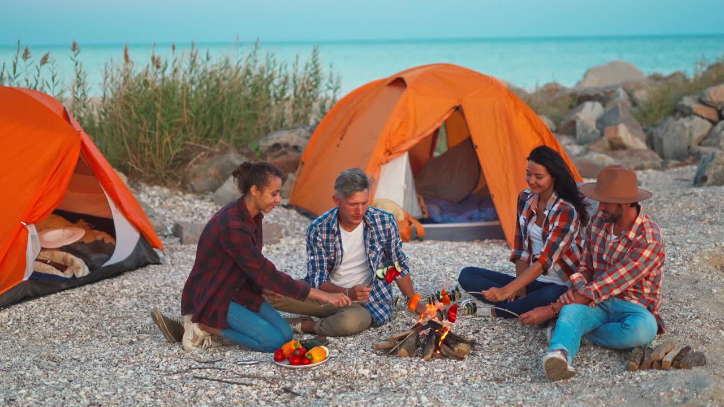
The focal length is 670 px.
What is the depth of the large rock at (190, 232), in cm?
694.5
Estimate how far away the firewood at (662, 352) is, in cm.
351.2
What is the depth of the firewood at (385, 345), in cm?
387.5
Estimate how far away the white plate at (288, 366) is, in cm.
363.9
